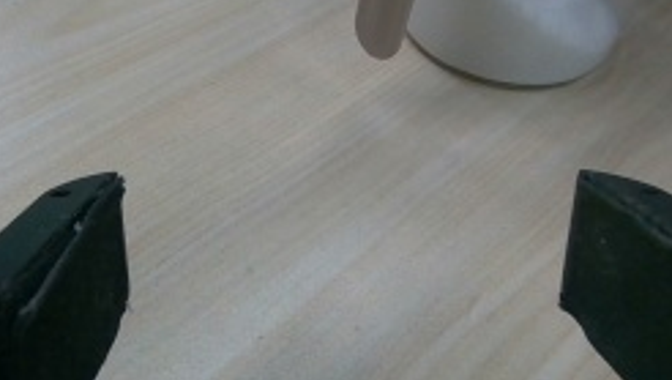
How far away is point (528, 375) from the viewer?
0.476 ft

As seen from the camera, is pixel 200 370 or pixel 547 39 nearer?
pixel 200 370

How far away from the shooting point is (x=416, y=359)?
0.145 meters

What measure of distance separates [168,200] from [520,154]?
4.22 inches

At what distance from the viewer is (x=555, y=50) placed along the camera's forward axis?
192 millimetres

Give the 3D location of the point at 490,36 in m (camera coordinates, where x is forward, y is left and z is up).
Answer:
(0.189, -0.049, 0.049)

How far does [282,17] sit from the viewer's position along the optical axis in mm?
217

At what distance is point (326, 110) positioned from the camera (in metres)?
0.190

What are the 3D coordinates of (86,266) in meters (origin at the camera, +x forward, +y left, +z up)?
(0.078, 0.034, -0.010)

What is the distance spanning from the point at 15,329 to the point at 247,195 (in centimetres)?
10.7

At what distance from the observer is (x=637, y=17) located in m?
0.234

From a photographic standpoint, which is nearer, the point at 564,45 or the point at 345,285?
the point at 345,285

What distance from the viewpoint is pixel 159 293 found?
0.148 m

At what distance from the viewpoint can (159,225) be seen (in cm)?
16.0

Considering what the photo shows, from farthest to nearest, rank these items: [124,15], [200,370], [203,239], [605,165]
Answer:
[124,15]
[605,165]
[203,239]
[200,370]

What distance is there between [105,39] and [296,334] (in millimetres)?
126

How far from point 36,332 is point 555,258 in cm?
13.7

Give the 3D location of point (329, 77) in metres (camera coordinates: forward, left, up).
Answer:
(0.200, 0.003, 0.038)

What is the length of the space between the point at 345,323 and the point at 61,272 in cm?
8.9

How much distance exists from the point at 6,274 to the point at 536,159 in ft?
0.515

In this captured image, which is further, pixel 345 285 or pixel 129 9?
pixel 129 9

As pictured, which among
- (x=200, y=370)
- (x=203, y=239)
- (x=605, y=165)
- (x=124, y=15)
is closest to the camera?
(x=200, y=370)

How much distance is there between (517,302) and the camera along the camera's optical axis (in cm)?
15.6
